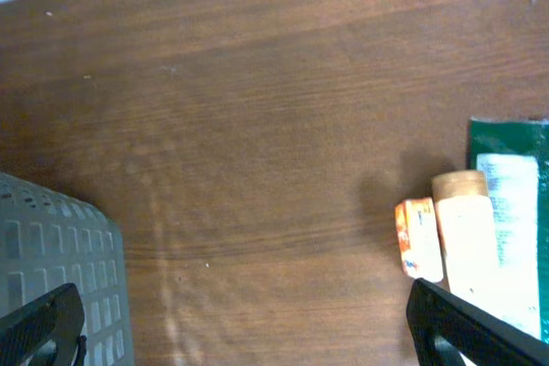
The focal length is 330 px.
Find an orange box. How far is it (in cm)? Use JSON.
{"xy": [417, 239], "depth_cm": 30.9}
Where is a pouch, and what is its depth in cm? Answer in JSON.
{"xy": [531, 224], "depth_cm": 32.7}
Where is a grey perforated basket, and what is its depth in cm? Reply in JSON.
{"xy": [12, 265], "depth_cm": 21.3}
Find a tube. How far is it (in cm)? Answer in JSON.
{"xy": [468, 253], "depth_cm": 30.1}
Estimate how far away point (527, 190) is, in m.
0.331
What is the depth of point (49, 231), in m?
0.259
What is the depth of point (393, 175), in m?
0.370
